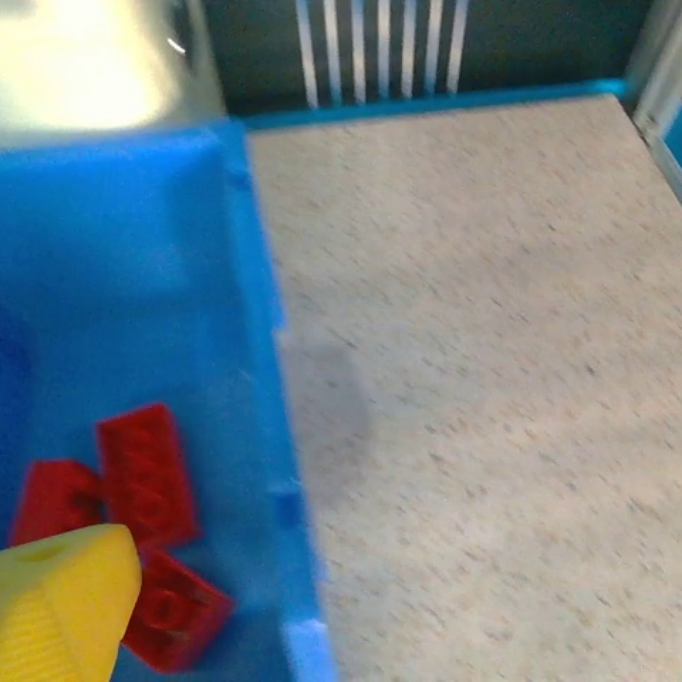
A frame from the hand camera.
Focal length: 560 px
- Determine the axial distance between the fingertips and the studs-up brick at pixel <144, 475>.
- 12.8 centimeters
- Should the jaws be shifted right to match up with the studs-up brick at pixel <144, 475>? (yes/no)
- no
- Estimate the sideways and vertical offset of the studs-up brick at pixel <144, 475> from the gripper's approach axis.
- 11.9 centimeters left / 8.9 centimeters down
